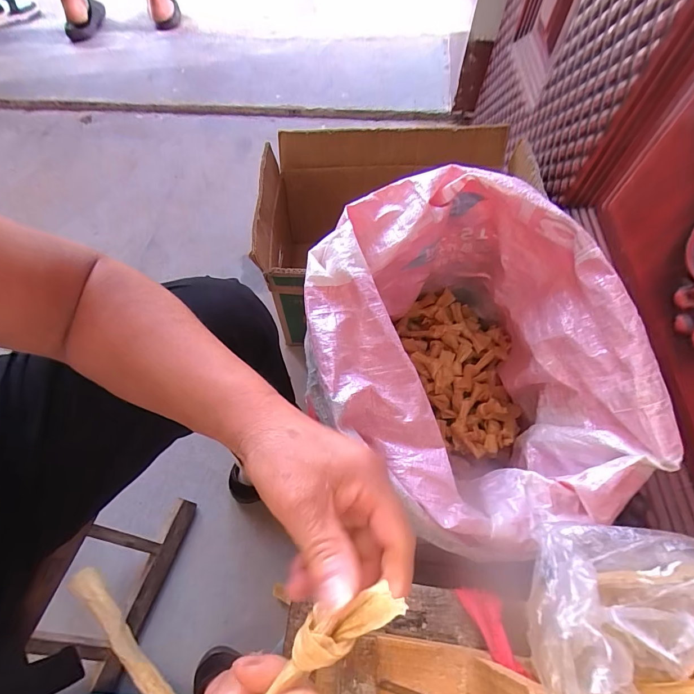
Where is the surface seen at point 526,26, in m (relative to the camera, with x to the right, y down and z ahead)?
(0.336, -0.604, 0.784)

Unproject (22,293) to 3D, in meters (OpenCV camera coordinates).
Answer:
(-0.209, -0.034, 0.241)

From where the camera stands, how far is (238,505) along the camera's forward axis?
0.67m

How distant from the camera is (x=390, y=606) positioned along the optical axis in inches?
6.94

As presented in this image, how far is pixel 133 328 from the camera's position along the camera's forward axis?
259 millimetres

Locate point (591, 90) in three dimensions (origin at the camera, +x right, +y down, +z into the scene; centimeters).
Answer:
(33.0, -34.7, 56.5)

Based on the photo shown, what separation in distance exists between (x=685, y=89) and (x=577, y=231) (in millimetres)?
229

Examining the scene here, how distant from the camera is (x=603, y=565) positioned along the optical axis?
231 millimetres

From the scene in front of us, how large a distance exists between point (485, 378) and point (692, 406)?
0.722ft

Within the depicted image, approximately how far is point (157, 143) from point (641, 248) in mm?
1206

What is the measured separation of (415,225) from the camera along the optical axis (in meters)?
0.41

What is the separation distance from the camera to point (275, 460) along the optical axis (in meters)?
0.21

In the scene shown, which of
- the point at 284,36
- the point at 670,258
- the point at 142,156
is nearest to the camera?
the point at 670,258

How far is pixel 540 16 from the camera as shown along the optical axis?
74.2 centimetres

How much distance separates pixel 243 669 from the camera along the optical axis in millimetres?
185

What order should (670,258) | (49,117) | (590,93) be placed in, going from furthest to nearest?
(49,117), (590,93), (670,258)

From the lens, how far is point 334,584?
171mm

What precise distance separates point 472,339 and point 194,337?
43.6cm

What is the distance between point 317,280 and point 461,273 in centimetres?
26.5

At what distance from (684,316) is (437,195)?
10.80 inches

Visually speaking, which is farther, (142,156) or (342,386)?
(142,156)

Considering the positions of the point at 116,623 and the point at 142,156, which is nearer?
the point at 116,623

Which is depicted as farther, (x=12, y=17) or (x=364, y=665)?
(x=12, y=17)
